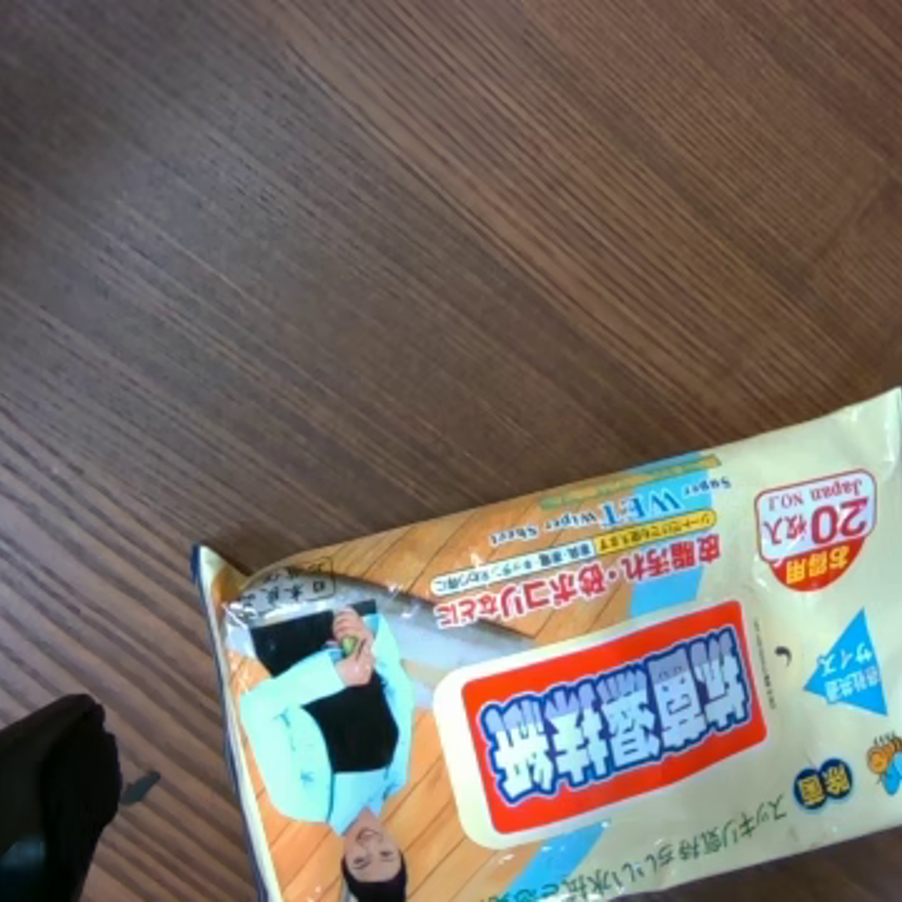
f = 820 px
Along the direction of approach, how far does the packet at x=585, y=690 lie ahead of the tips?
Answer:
0.094 metres
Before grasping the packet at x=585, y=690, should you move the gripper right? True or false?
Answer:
true
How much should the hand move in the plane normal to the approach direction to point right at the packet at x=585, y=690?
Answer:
0.017 metres right and 0.078 metres down
